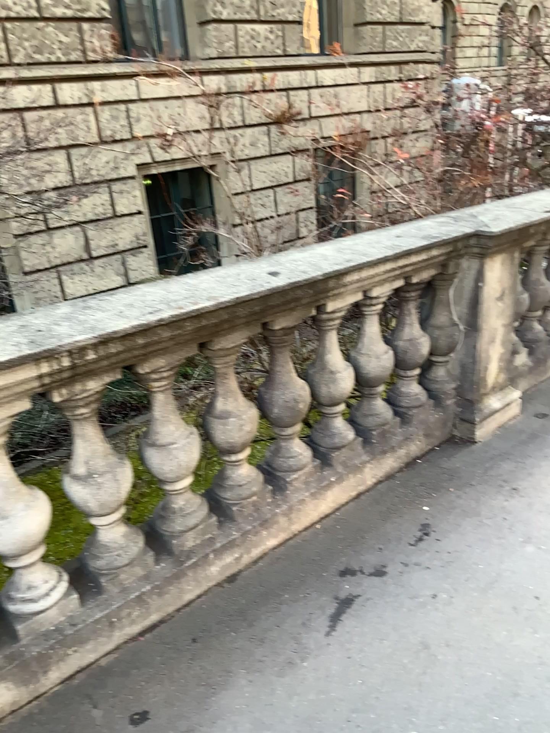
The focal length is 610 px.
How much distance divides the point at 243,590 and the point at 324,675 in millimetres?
434

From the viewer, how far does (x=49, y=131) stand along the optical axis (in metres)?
2.02

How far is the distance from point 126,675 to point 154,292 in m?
1.15

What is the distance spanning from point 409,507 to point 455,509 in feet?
0.60

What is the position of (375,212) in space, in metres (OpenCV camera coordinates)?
(0.50, -0.72, 2.97)

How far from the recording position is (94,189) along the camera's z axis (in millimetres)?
2166

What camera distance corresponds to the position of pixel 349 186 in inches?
126

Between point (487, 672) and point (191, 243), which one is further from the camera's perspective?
point (191, 243)

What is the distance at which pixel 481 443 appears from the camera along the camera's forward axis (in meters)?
2.95

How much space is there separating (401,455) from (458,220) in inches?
42.2

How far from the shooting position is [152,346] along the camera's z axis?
1.72 m

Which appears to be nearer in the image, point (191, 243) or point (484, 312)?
point (484, 312)

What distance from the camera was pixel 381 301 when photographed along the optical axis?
256cm

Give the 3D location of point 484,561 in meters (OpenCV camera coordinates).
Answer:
(0.76, 0.73, 2.19)

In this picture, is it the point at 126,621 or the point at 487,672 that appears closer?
the point at 487,672

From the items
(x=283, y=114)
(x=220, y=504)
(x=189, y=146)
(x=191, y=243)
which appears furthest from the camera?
(x=191, y=243)

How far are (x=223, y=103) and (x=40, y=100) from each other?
810 mm

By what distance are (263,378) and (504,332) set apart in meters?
1.35

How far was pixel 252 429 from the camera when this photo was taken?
2.18 metres

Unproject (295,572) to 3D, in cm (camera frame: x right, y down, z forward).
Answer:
(8, 77, 217)

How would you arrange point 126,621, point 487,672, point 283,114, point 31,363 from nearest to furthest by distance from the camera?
point 31,363 → point 487,672 → point 126,621 → point 283,114

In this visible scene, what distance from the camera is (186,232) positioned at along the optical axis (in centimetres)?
345

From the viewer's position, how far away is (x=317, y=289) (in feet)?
6.81
